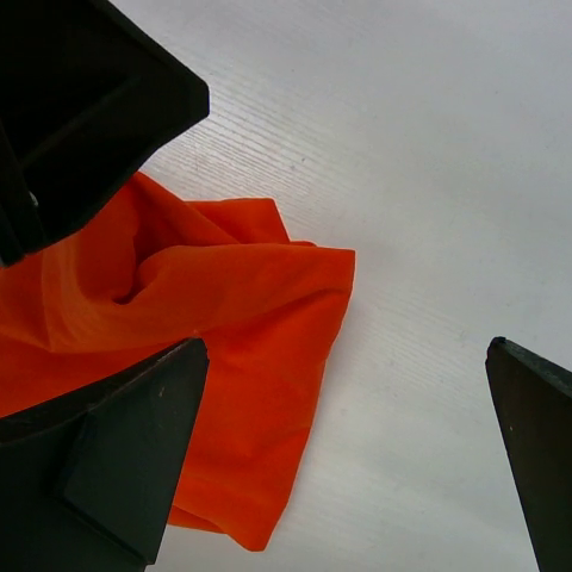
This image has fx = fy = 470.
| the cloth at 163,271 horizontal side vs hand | Left. |
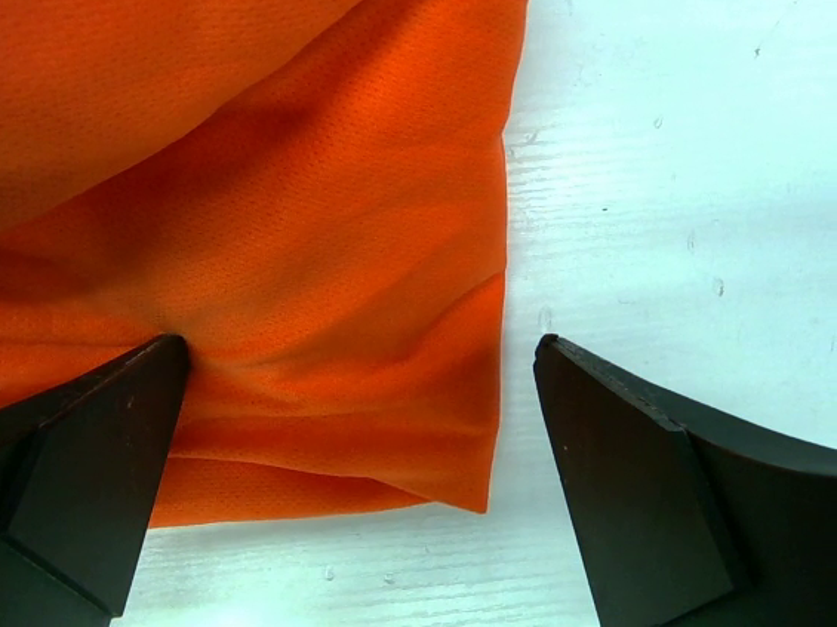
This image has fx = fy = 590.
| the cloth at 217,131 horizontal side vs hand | Left. |
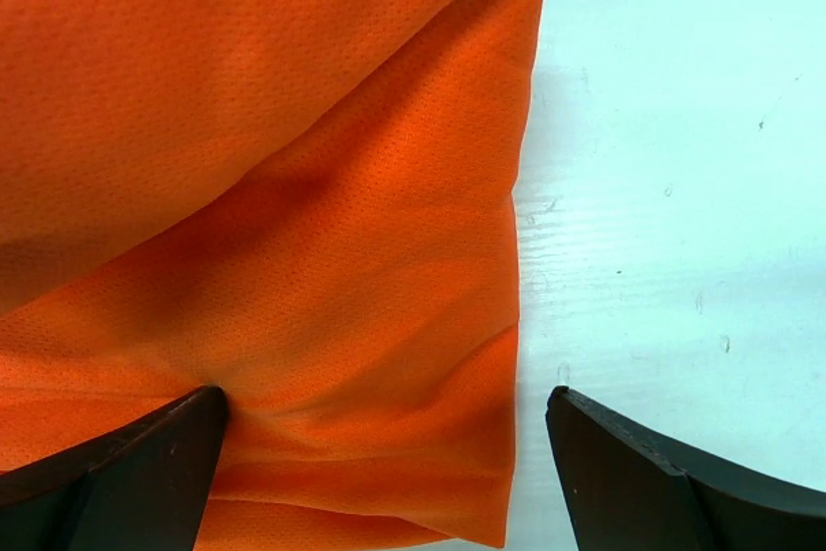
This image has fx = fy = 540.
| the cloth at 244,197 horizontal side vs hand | Left. |
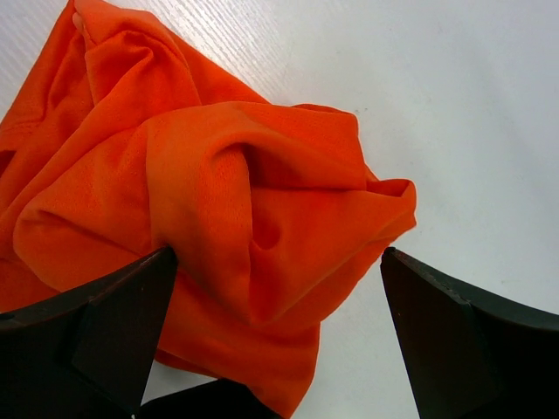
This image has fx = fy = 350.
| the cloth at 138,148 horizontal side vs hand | Left. |
